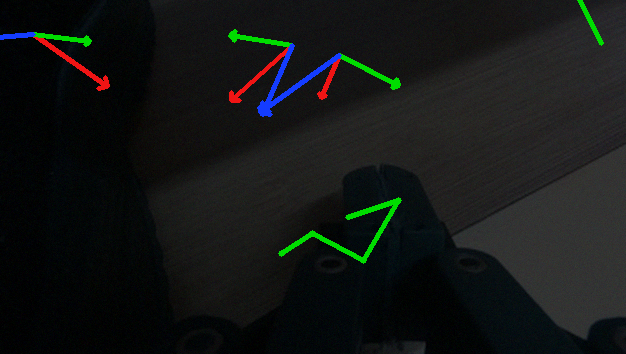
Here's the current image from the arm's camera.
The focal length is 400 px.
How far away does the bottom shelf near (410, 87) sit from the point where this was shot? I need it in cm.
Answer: 14.6
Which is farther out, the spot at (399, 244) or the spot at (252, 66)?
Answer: spot at (252, 66)
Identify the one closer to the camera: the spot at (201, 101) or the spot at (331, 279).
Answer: spot at (331, 279)
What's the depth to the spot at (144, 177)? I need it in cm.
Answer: 13.2
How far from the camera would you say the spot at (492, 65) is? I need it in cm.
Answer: 14.9
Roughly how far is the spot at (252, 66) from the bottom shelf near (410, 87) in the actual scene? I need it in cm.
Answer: 6.1
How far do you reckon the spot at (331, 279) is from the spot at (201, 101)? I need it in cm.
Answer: 10.3
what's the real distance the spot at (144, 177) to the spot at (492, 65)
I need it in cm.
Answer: 13.1
